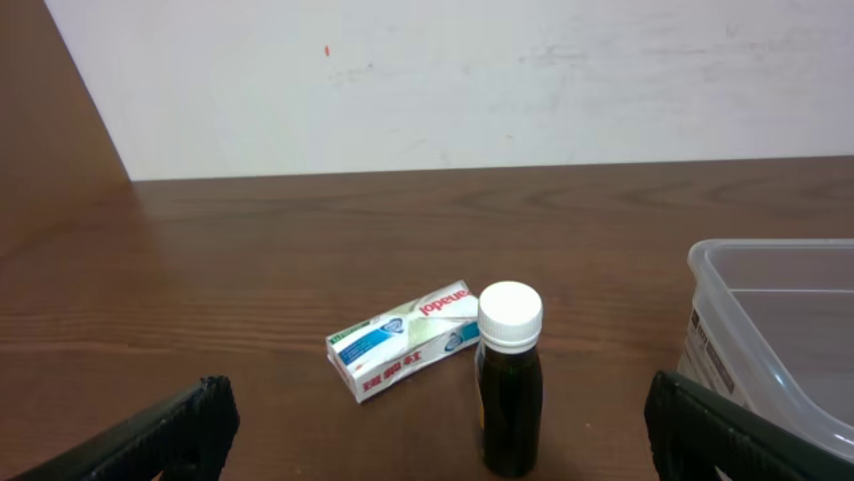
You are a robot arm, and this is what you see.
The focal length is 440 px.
The container at pixel x=769, y=278 is positioned to the gripper's right.
The arm's lateral step to align the jaws with the white cap is 1.5 inches to the right.
The lateral move that lines the hand up with the bottle is 1.5 inches to the right.
